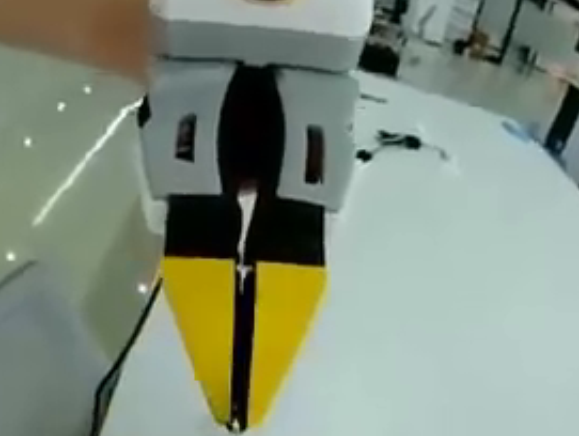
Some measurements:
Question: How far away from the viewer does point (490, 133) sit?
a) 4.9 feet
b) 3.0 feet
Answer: a) 4.9 feet

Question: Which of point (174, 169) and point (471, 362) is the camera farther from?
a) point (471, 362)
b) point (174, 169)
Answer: a) point (471, 362)

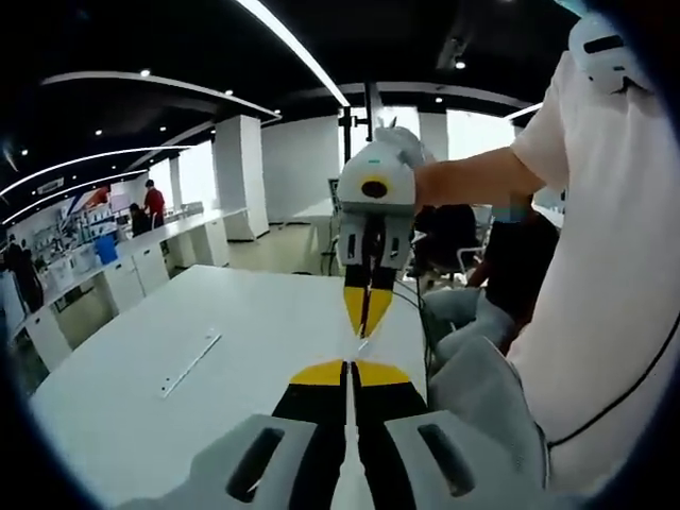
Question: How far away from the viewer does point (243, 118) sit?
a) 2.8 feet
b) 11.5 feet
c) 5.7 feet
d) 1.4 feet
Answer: b) 11.5 feet

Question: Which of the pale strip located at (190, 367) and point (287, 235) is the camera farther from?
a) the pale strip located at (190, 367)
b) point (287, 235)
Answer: b) point (287, 235)

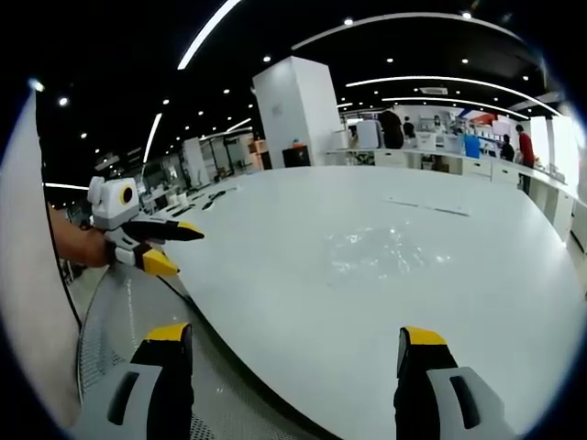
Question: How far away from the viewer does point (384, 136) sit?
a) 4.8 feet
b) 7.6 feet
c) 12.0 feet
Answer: b) 7.6 feet

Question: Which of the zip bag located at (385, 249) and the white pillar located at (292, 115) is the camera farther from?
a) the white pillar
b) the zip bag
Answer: a) the white pillar

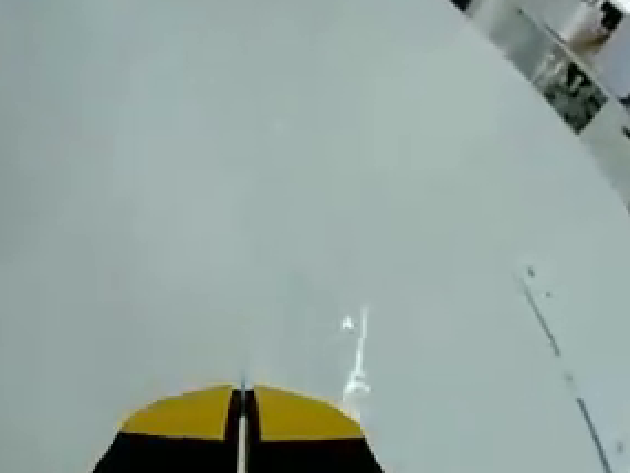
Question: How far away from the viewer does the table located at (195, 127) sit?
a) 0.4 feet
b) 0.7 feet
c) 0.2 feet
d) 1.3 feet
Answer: d) 1.3 feet

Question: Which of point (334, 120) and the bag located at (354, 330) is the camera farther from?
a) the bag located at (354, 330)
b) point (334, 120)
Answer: b) point (334, 120)

